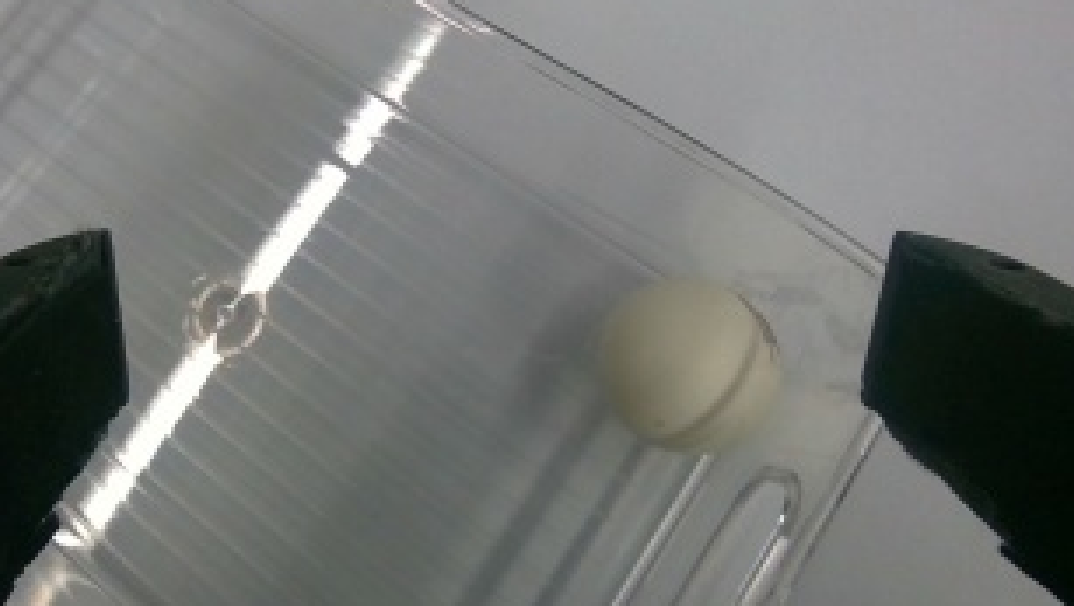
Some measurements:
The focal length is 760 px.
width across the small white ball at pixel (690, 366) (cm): 3.6
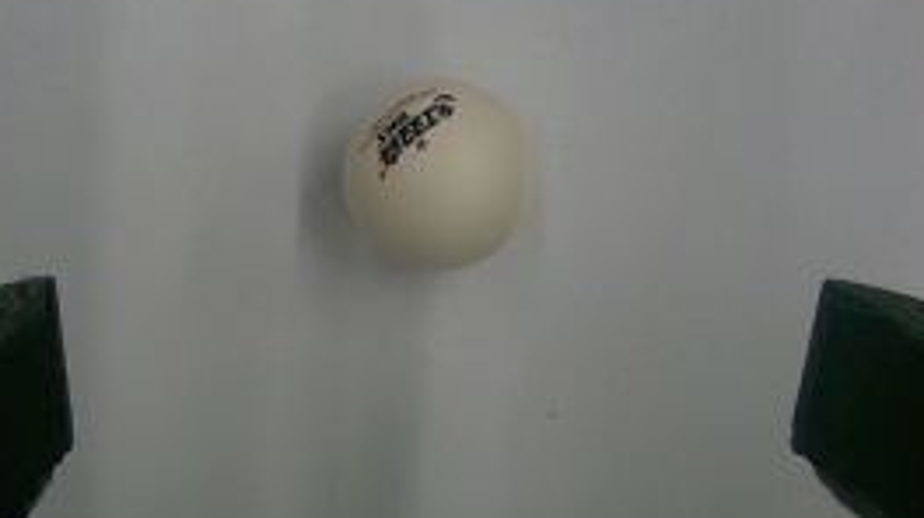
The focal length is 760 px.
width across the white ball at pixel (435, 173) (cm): 3.7
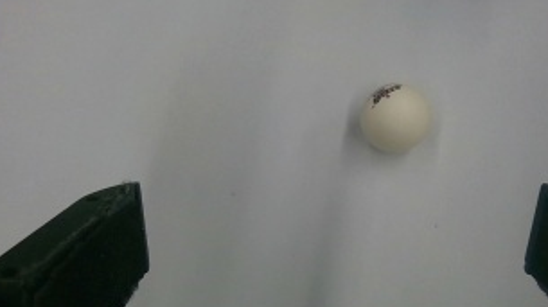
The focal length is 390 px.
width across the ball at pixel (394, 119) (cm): 3.7
